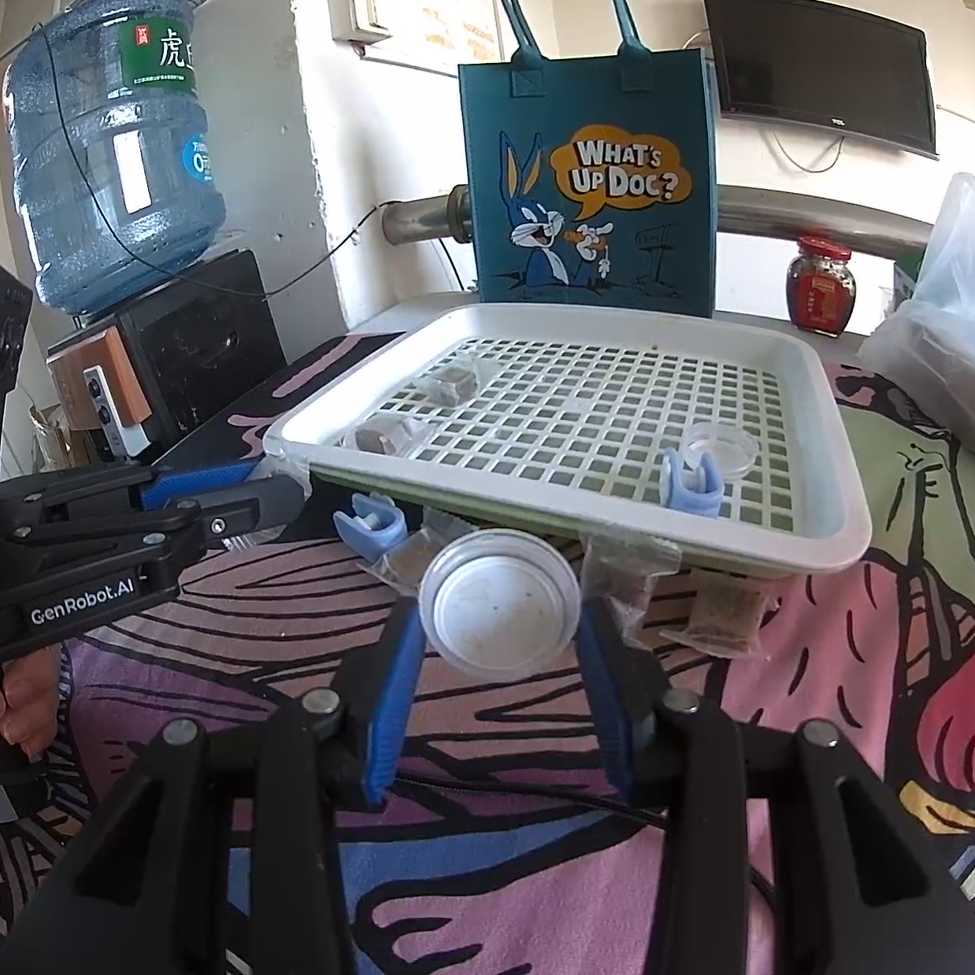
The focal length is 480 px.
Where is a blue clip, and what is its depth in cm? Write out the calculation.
Location: (377, 529)
Edges: (349, 546), (391, 504)
Size in the image = √((391 - 349)² + (546 - 504)²) = 59 px
Actual size ≈ 2.8 cm
Distance from the camera = focal length · actual size / size in the image = 480 · 2.8 / 59 = 22.8 cm
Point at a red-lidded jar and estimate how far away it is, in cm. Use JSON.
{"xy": [819, 277], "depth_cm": 38.6}
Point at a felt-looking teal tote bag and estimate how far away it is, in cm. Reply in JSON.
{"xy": [591, 160], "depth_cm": 39.6}
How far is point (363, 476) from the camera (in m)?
0.22
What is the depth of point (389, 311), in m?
0.58
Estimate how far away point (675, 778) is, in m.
0.06
